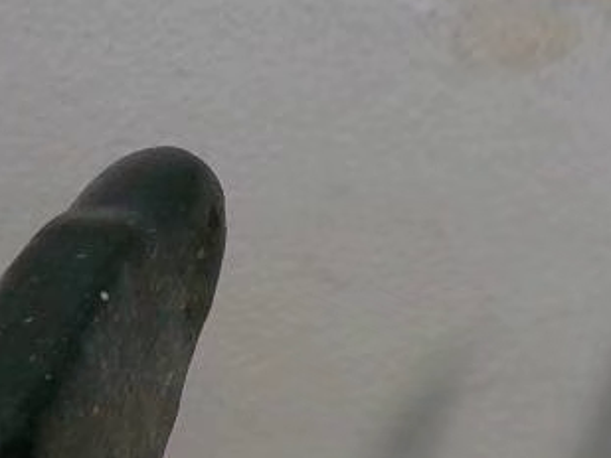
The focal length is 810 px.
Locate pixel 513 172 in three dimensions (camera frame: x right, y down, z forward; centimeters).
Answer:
(7.3, -2.0, 27.8)

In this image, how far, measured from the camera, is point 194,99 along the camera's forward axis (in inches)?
10.73

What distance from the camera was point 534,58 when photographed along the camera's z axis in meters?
0.247

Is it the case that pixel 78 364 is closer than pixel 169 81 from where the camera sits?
Yes

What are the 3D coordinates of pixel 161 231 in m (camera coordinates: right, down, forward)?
(-0.014, 0.000, 0.085)

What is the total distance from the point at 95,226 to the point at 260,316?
0.857ft

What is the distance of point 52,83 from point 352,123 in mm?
99

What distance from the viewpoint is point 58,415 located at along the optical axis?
6.6cm

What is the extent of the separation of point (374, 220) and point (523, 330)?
0.084 meters

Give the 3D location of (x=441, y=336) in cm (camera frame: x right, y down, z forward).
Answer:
(5.7, 4.4, 33.7)

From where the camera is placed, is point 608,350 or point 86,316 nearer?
point 86,316

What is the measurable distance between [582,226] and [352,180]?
0.284 feet

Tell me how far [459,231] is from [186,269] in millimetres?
218

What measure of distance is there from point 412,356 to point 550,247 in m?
0.081

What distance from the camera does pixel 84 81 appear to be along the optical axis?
0.273 m

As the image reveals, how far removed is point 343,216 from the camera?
30.0 centimetres

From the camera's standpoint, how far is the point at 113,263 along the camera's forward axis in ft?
0.251

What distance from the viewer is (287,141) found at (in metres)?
0.280

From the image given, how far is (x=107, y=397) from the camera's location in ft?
0.245

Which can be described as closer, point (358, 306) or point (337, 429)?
point (358, 306)

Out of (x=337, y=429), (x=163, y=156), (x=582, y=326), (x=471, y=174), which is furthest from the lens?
(x=337, y=429)

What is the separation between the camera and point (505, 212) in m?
0.290

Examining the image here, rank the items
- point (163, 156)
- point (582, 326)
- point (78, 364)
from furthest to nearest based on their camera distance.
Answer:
point (582, 326)
point (163, 156)
point (78, 364)
